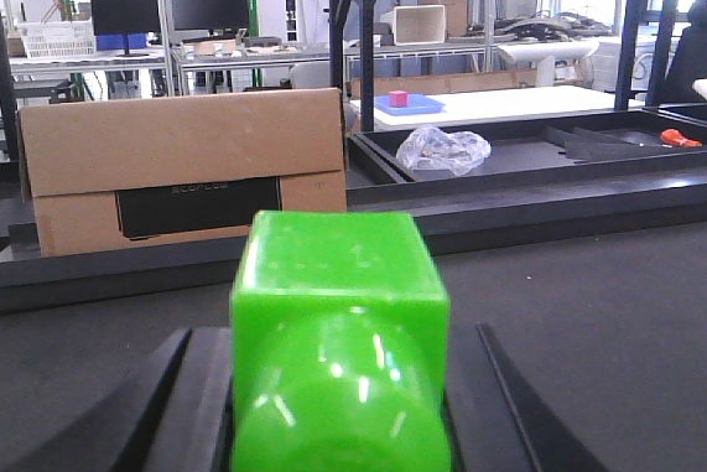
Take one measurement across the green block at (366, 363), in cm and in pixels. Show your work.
True size: about 3.1 cm
Opposite edges: (233, 363), (445, 363)
Size in the image = 445 - 233 = 212 px
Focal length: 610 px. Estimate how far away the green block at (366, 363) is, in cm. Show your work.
Depth = focal length * true size / size in the image = 610 * 3.1 / 212 = 8.9 cm
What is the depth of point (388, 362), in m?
0.081
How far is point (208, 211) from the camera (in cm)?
91.1
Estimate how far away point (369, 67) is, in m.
1.833
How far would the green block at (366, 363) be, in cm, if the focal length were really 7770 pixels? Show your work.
Depth = focal length * true size / size in the image = 7770 * 3.1 / 212 = 113.6 cm
